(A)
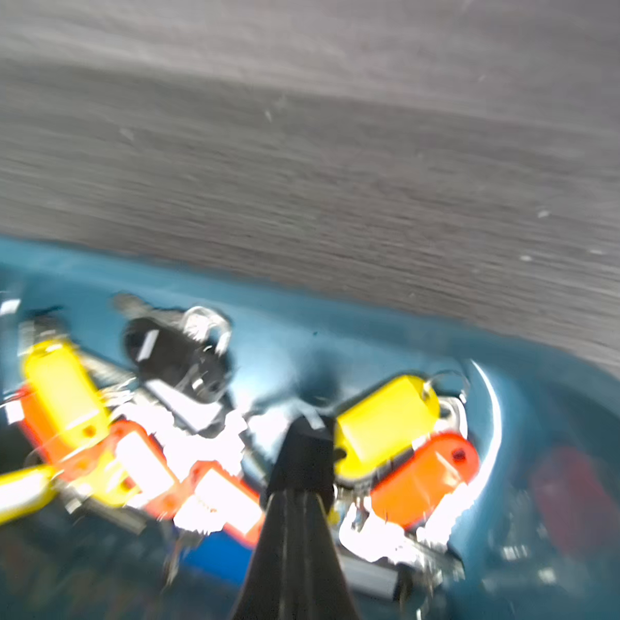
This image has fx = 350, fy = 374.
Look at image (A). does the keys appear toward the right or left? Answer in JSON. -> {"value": "left"}
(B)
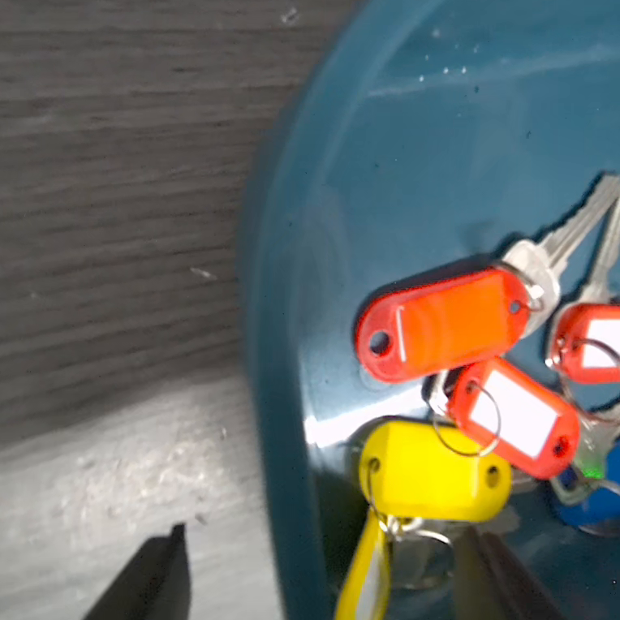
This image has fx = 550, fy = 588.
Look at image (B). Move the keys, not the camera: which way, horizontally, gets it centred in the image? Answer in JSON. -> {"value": "left"}
